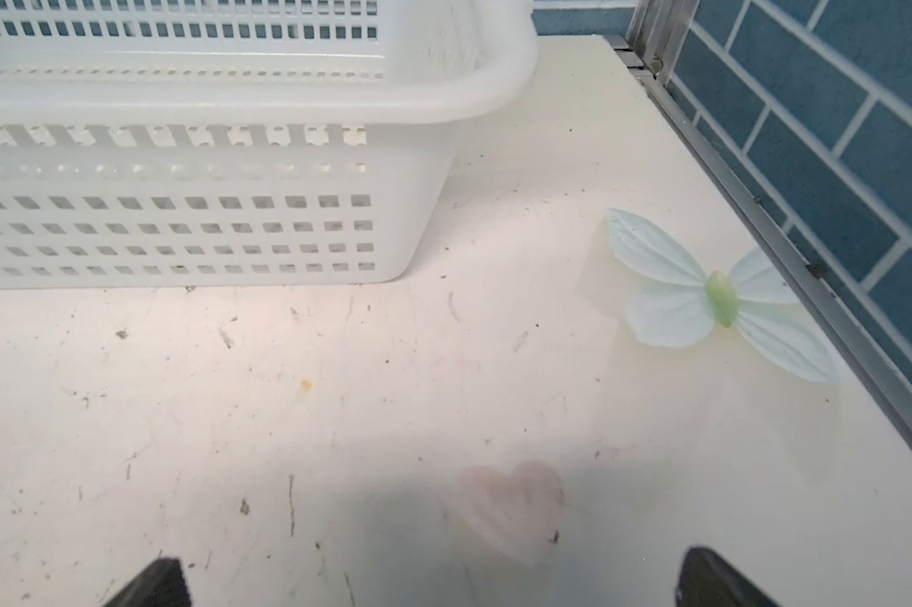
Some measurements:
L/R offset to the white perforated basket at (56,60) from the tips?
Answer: 24.2 cm left
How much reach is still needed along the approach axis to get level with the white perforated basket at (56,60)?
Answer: 30.7 cm
